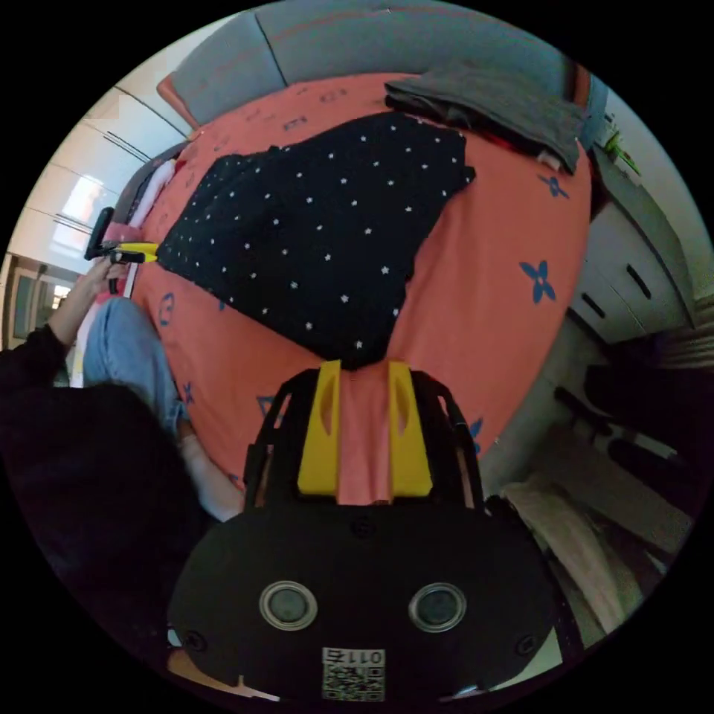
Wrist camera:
Guess how far the bedspread located at (x=490, y=246) is from the lens. About 161 mm
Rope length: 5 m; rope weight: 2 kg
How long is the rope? 5 m
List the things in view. A bed with an orange cover, a black patterned garment, folded dark fabric, two grippers, a person in jeans, pale cabinets and a green plant.
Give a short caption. Handling a dark garment with grippers
How far apart are the bedspread located at (x=490, y=246) and pixel (x=286, y=222) in real space, point to point? About 233 mm
What is the depth value of pixel (x=257, y=404)? About 221 mm
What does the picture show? A person sits beside an orange bed, using grippers with yellow jaws to handle a black garment with a small white pattern.
